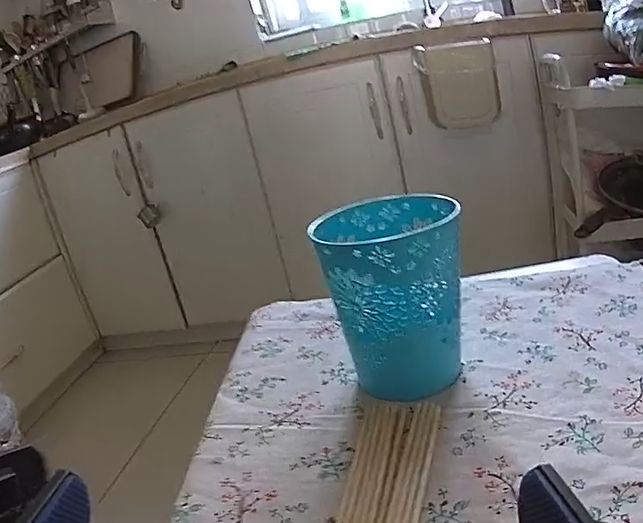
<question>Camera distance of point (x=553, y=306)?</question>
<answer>54.7 cm.</answer>
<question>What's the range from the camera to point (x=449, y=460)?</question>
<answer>37.0 cm.</answer>
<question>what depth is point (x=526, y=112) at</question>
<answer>116.0 cm.</answer>
